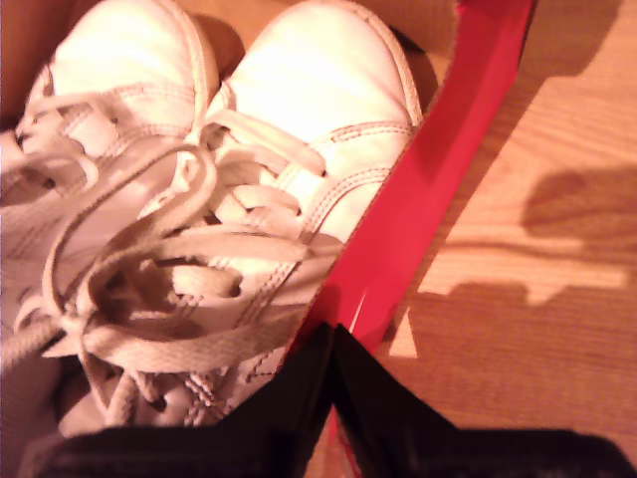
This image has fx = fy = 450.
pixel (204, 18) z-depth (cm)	25
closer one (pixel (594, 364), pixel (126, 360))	pixel (126, 360)
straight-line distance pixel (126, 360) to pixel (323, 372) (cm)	7
